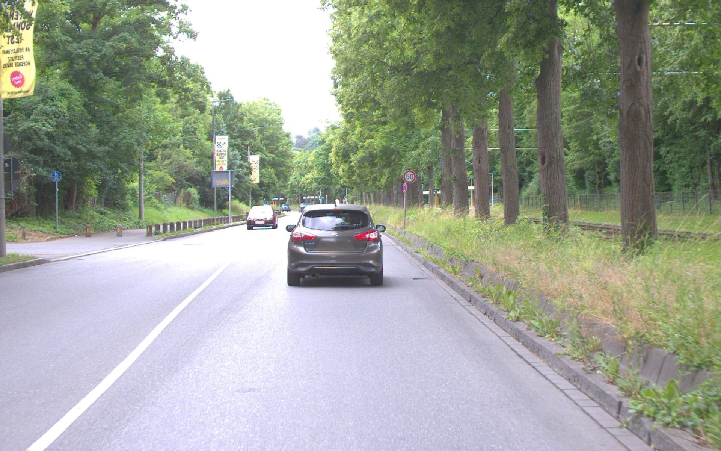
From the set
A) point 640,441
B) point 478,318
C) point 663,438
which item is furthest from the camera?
point 478,318

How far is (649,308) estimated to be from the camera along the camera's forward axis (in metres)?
9.51

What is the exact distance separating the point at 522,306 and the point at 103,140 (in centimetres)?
4627

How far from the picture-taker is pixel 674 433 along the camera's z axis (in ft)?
25.6

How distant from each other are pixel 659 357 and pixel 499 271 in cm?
1145

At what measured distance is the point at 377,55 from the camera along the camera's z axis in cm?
3848

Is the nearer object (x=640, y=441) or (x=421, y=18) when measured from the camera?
(x=640, y=441)

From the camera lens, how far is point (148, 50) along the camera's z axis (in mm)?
63061

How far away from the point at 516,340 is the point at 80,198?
174 feet

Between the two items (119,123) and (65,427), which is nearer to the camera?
(65,427)

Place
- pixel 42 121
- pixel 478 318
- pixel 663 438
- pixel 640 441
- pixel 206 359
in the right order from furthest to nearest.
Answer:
pixel 42 121
pixel 478 318
pixel 206 359
pixel 640 441
pixel 663 438

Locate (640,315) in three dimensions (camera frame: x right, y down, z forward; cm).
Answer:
(234, 78, 1068)

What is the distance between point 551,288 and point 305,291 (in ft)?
26.9

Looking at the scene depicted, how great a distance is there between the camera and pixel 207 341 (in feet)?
46.6

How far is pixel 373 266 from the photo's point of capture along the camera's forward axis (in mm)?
22517

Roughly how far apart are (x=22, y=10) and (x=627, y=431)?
2812 centimetres

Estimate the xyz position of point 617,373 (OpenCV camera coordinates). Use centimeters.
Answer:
(199, 116, 985)

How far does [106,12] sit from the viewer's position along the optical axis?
62.4 m

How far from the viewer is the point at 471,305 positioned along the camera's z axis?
19.6 metres

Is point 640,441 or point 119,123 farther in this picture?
point 119,123

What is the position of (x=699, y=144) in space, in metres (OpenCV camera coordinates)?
(17.72, -3.94, 66.90)

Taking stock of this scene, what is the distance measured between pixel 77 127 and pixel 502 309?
45381 millimetres

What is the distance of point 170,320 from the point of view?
1668 centimetres
